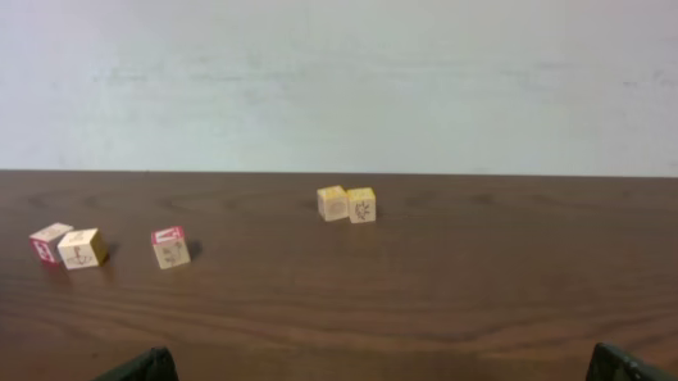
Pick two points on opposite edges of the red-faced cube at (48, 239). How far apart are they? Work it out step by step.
True span ≈ 3.9 cm
Endpoints: (41, 259), (54, 223)
Span in the image = sqrt((54 - 41)^2 + (259 - 223)^2) = 38 px
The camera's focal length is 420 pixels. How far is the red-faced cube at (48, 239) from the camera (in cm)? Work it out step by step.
Distance = focal length * true span / span in the image = 420 * 3.9 / 38 = 43.1 cm
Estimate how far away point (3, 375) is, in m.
0.306
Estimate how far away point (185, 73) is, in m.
0.555
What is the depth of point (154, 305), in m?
0.369
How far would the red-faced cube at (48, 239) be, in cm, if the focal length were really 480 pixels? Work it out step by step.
Distance = focal length * true span / span in the image = 480 * 3.9 / 38 = 49.3 cm
